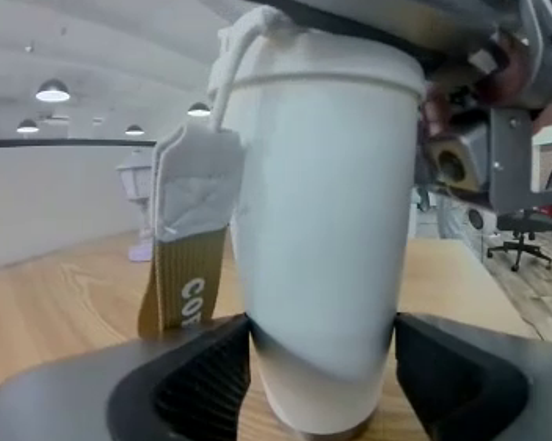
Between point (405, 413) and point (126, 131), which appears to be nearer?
point (405, 413)

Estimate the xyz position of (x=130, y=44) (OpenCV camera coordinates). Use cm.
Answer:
(-310.3, -341.2, 385.2)

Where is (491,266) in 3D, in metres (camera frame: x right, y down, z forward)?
(1.980, 0.473, 1.634)

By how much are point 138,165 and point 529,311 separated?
6.711 feet

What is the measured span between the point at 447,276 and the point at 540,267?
2487 millimetres

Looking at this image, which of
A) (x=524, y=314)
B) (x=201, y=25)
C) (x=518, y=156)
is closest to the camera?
(x=518, y=156)

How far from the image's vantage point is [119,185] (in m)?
0.629

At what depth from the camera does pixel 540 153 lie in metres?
2.780

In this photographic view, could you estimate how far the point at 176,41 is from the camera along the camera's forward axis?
413.2cm

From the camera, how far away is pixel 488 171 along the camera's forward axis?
78 millimetres

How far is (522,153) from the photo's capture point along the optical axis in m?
0.070

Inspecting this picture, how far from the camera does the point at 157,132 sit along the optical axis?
650.9 centimetres

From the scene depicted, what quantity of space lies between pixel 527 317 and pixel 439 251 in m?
1.487

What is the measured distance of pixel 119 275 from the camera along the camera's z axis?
0.356 metres

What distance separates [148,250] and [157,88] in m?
7.399

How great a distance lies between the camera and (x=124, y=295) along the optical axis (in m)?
0.293

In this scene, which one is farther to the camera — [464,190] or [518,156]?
[464,190]

